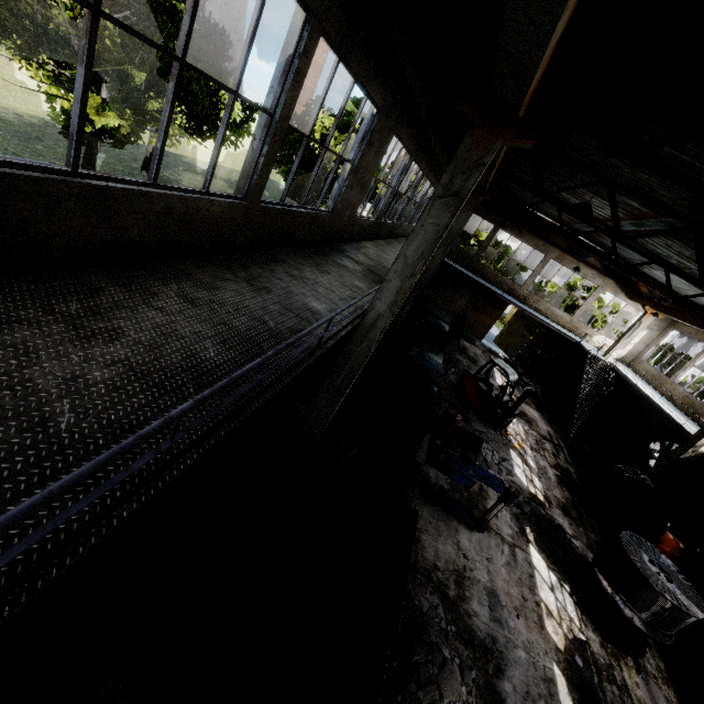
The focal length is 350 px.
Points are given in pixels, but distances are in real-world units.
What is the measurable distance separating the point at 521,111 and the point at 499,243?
1908 inches

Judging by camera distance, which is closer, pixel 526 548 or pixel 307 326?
pixel 307 326

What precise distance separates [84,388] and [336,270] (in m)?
6.67

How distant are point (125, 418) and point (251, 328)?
6.82 ft

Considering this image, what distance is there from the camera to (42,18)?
36.4 ft

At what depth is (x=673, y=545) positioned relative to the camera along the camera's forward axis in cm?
1061

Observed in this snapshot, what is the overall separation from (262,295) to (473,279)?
2156 cm

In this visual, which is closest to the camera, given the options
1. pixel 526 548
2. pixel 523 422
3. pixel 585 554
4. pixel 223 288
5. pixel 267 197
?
pixel 223 288

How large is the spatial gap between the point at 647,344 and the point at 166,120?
3061 centimetres

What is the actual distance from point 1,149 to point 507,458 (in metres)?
25.6

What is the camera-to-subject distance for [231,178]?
1384 inches

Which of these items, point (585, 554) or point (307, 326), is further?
point (585, 554)

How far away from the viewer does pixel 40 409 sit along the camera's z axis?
7.61 feet

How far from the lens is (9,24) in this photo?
11.1 metres

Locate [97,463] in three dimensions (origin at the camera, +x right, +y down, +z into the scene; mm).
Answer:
(-1120, 491, 1548)

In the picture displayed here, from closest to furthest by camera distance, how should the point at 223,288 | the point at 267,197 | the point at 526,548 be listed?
the point at 223,288
the point at 526,548
the point at 267,197

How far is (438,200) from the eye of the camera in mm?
5312

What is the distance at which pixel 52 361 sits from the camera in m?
2.67

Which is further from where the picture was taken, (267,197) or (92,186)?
(267,197)

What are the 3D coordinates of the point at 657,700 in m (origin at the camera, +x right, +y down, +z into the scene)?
(6.89, 7.85, 7.94)

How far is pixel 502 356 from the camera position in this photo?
89.2 ft

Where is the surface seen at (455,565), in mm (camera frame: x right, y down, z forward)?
(2450, 5043, 8297)

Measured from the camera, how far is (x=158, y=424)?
1862 millimetres
